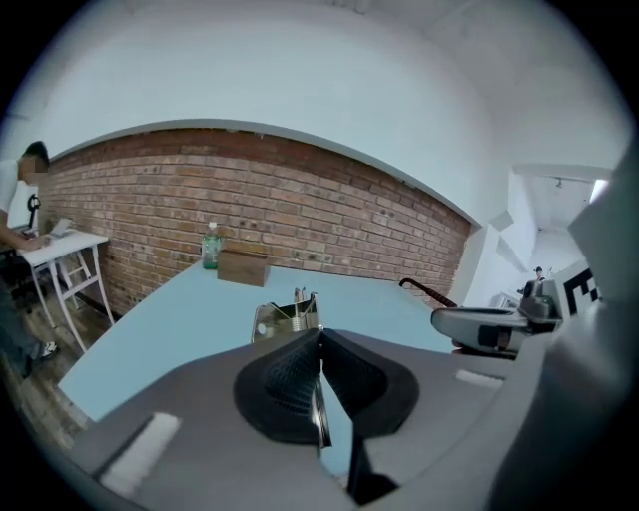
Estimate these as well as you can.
Q1. the surface at [219, 267] further from lens than the surface at [267, 248]
A1. nope

Q2. What's the camera depth reading for the surface at [410, 267]?
A2. ~40 in

Q3. Length of the straight line joining the surface at [410, 267] and the surface at [297, 222]?
A3. ~35 in

Q4. What is the distance between the camera and the surface at [297, 222]?
A4. ~30 in

Q5. How far does the surface at [259, 176] lie from the point of view of this shot?
A5. ~26 in

Q6. How far away from the viewer does the surface at [439, 135] sit?
A6. ~26 in

